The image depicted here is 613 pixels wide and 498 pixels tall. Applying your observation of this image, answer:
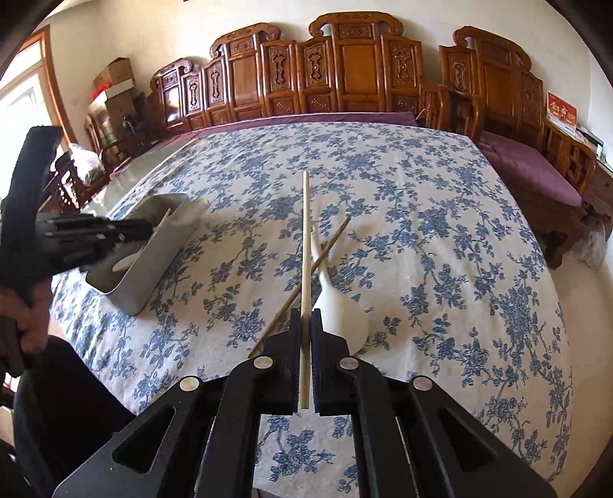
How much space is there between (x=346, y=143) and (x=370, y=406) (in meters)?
0.549

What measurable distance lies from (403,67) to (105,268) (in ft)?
4.726

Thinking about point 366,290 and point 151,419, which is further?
point 366,290

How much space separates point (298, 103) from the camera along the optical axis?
1163 mm

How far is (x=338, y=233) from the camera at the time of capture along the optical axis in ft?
0.962

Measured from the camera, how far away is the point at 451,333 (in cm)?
18.9

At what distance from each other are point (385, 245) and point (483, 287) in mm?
134

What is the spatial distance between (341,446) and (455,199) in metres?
0.374

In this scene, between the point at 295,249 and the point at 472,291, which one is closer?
the point at 472,291

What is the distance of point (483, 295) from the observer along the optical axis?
0.206 m

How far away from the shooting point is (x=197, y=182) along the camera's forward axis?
480 millimetres

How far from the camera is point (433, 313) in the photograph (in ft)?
0.682

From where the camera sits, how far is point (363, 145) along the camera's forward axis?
1.602 feet

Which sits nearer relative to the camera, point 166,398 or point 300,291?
point 166,398

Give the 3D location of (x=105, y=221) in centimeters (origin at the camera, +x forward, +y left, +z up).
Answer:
(15.7, 18.2, 3.4)

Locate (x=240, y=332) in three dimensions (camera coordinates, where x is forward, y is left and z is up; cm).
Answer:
(22.6, 6.6, -7.5)

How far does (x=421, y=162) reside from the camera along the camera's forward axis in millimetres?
411
